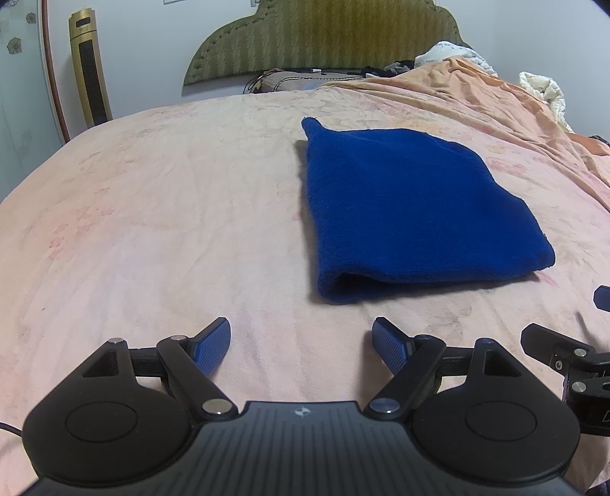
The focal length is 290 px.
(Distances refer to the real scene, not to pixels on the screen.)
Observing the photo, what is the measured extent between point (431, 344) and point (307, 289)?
99 mm

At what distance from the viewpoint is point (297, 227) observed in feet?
0.75

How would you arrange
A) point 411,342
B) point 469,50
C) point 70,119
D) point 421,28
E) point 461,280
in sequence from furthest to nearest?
point 421,28, point 70,119, point 469,50, point 461,280, point 411,342

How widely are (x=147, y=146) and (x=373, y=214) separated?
0.39 meters

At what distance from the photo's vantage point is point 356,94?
2.016ft

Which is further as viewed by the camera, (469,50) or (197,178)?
(469,50)

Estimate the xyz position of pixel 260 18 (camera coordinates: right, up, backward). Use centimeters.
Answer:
(-17.9, 113.3, -104.2)

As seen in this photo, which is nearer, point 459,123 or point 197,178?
point 197,178

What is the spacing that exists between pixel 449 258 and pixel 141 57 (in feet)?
5.03

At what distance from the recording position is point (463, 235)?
0.18 metres

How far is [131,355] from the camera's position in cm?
8.4

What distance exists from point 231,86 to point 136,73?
20.01 inches

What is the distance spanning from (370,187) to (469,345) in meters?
0.14

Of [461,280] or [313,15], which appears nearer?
[461,280]

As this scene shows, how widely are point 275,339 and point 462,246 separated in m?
0.14

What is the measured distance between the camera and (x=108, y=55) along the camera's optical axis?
3.014 feet

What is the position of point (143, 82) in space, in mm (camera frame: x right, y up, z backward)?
(-764, 843, -1094)

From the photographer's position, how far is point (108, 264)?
0.20 m

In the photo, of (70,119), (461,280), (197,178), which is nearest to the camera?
(461,280)

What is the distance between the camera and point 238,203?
25.9 centimetres

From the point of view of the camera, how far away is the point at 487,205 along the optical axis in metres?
0.20

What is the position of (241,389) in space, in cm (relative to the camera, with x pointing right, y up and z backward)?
(-2.8, -6.9, -13.1)

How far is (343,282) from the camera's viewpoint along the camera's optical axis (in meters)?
0.17
